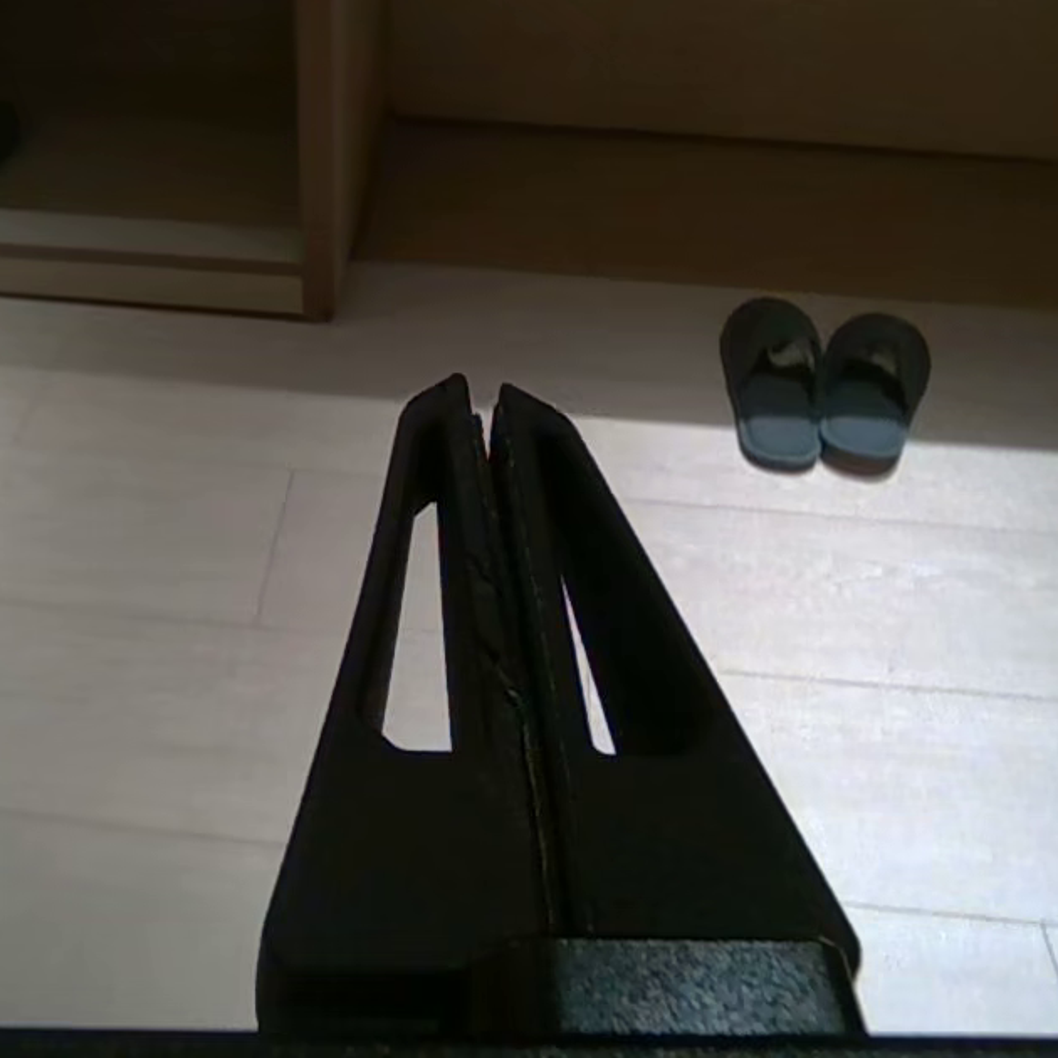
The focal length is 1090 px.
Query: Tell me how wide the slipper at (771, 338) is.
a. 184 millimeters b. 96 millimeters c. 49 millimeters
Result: b. 96 millimeters
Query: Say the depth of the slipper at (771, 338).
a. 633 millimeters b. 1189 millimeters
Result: b. 1189 millimeters
